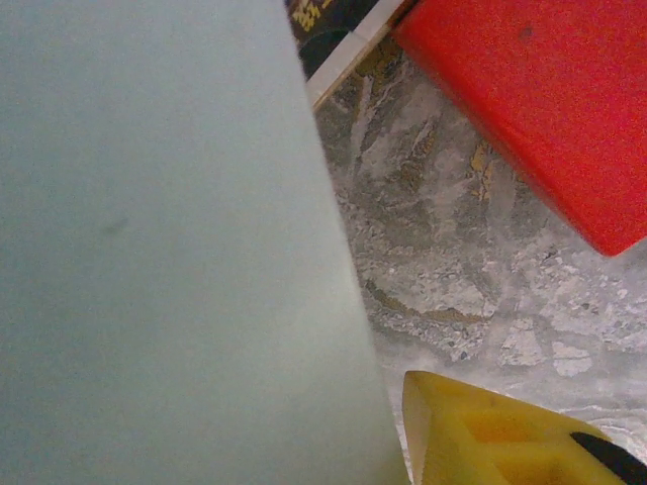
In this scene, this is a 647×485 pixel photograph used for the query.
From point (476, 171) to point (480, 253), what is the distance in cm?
2.4

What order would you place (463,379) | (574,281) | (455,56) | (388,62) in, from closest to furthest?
(455,56) < (388,62) < (574,281) < (463,379)

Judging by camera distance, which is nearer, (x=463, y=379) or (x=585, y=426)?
(x=585, y=426)

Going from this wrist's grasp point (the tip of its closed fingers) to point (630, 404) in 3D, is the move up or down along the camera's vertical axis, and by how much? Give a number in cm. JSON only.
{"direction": "down", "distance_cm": 2.0}

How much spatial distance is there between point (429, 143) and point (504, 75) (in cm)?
3.6

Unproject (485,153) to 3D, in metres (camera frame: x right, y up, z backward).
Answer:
(0.040, 0.022, -0.097)

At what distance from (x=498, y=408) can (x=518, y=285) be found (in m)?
0.053

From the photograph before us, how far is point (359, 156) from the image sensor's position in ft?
0.327

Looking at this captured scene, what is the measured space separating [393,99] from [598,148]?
4.4 cm

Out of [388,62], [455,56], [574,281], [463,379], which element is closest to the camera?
[455,56]

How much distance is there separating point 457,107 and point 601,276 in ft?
0.218

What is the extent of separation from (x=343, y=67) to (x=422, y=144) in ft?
0.112

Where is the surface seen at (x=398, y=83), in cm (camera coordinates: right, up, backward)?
(1.7, 3.7, -9.1)

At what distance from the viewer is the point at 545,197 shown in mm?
76

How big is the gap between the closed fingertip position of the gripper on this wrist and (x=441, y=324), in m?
0.047

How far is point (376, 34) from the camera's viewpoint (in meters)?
0.068

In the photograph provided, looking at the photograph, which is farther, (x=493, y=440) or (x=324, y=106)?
(x=324, y=106)

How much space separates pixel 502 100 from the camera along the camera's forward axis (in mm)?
63

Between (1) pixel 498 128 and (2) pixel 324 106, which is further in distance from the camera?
(2) pixel 324 106

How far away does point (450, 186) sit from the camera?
0.102 m

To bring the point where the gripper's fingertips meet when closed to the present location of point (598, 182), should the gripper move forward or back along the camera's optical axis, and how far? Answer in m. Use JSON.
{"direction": "back", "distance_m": 0.025}

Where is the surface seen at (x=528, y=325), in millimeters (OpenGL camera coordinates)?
(63, -26, -121)

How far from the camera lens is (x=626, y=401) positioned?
0.439 feet

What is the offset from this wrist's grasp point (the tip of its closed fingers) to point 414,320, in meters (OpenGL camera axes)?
(0.027, 0.011, -0.030)

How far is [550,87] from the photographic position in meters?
0.062

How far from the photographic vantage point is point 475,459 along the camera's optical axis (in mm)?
57

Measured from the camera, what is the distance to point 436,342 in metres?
0.127
